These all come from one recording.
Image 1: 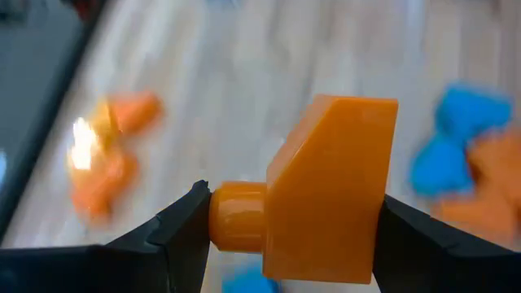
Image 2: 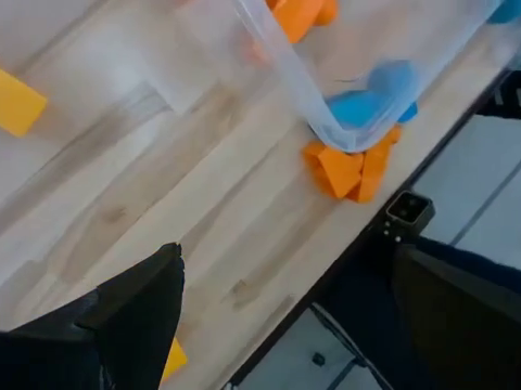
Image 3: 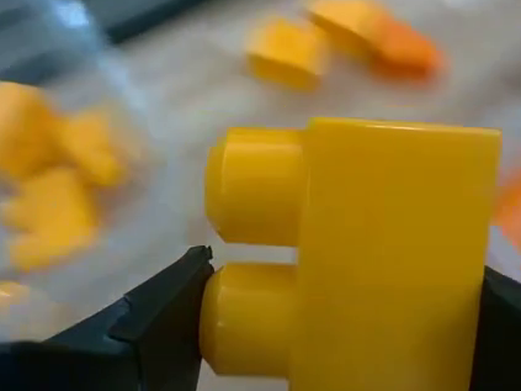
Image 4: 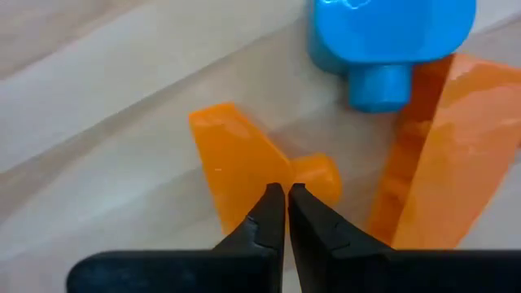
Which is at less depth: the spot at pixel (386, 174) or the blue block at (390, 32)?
The blue block at (390, 32)

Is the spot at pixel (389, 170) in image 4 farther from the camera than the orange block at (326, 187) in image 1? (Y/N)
Y

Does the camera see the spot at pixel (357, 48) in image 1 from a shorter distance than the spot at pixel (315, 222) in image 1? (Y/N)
N

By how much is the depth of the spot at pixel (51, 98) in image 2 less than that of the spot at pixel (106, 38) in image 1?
21.6 centimeters

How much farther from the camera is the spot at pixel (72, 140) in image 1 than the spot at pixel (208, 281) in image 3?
33.0 centimeters

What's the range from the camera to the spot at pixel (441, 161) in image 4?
About 11.2 centimeters

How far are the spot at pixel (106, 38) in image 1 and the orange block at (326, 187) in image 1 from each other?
About 52.9 centimeters

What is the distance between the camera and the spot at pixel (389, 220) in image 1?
About 7.9 centimeters

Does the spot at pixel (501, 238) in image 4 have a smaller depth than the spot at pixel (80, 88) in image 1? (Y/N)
Y

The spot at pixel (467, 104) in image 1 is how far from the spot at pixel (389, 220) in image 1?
About 29.5 centimeters

